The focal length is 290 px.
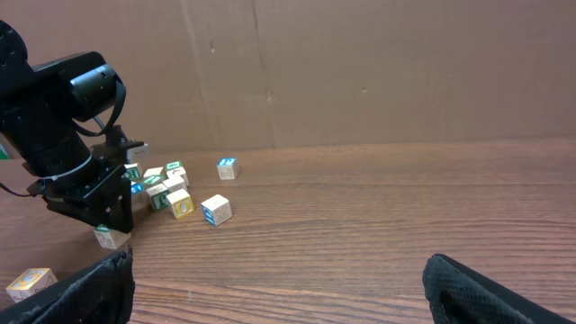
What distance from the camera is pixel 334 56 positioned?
55.1 centimetres

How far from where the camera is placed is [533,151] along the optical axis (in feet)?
1.638

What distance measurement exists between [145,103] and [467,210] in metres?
0.670

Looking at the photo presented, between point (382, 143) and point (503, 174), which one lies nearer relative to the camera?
point (503, 174)

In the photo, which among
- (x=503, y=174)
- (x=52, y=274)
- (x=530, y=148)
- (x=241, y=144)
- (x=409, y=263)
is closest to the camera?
(x=409, y=263)

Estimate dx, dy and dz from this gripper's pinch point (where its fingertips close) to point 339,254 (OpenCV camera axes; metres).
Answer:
(0.064, 0.075, 0.247)

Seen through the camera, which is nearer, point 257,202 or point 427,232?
point 427,232

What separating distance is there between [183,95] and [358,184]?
16.82 inches

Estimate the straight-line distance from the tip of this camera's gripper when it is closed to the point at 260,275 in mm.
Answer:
253

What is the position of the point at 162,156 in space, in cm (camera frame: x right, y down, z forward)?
(-29.5, -1.1, 70.0)

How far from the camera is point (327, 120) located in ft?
2.001

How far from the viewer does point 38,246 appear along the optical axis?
0.431 metres

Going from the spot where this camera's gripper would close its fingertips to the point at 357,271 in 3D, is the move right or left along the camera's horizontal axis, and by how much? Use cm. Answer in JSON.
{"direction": "right", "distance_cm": 7.9}

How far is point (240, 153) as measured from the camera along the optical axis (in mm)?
654

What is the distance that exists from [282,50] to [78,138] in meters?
0.375

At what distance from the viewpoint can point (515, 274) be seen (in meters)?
0.287

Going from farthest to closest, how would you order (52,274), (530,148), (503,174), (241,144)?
(241,144)
(530,148)
(503,174)
(52,274)

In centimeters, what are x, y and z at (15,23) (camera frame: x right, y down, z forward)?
(-61.4, -31.2, 66.2)

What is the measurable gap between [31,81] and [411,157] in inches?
21.50

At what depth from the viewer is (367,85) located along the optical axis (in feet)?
1.851

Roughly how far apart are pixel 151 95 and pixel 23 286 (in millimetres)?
450

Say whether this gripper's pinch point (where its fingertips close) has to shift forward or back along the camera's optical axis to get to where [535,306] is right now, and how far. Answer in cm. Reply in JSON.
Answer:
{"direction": "back", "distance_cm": 3.4}

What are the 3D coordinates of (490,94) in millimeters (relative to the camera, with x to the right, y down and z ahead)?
(378, -121, 532)

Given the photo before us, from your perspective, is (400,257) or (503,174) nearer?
(400,257)

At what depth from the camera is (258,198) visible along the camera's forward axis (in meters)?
0.476

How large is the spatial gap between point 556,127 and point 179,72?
29.40 inches

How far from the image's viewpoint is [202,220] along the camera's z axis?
0.440m
